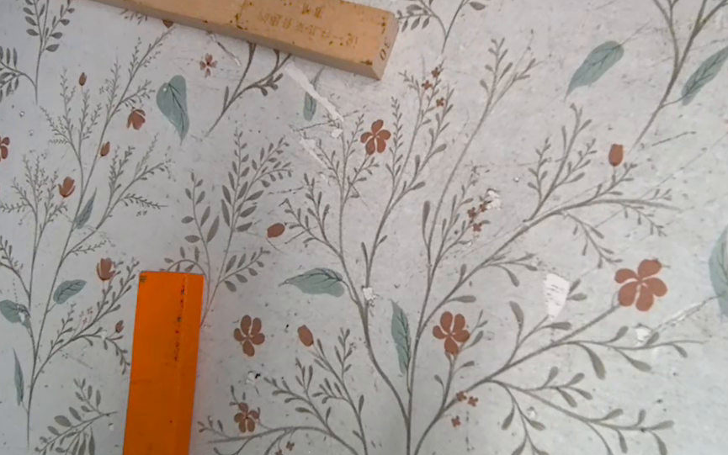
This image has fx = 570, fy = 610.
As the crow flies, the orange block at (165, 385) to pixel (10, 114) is 0.190 m.
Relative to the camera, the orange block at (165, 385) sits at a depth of 0.259 m.
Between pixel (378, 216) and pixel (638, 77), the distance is 0.115 m.
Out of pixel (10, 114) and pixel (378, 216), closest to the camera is pixel (378, 216).
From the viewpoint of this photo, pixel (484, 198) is 0.238 m away.
